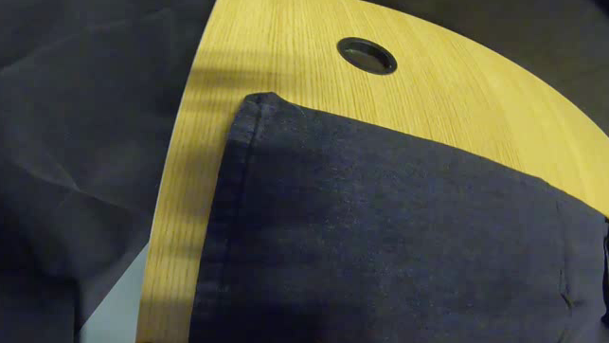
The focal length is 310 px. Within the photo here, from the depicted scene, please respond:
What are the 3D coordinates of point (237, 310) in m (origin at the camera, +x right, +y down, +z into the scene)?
(-0.035, 0.088, 0.150)

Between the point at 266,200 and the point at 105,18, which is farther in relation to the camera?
the point at 105,18

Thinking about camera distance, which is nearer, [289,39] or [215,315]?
[215,315]

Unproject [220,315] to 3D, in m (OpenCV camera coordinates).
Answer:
(-0.045, 0.091, 0.147)

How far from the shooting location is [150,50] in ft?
1.43

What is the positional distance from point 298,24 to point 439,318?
1.135 ft

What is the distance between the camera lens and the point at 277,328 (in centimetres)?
15.0

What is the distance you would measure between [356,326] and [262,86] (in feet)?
0.71

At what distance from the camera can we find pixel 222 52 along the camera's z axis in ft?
0.86

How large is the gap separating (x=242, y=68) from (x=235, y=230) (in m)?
0.17

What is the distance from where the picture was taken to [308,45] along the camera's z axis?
0.961ft

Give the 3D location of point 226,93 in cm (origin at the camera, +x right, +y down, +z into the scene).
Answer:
(-6.0, -7.4, 23.6)

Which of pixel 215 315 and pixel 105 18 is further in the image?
pixel 105 18

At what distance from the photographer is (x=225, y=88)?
0.24 meters

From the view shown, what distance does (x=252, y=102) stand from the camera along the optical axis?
228 mm

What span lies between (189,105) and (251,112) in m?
0.05

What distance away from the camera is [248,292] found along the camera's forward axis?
0.16 meters

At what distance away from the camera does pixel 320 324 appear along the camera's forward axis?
0.16m

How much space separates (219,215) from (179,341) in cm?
9.1

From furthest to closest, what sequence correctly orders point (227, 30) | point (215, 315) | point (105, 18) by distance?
point (105, 18) > point (227, 30) > point (215, 315)

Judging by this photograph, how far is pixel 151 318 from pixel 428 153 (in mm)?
256

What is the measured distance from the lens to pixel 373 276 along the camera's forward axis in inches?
7.16

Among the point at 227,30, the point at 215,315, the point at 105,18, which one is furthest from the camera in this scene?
the point at 105,18
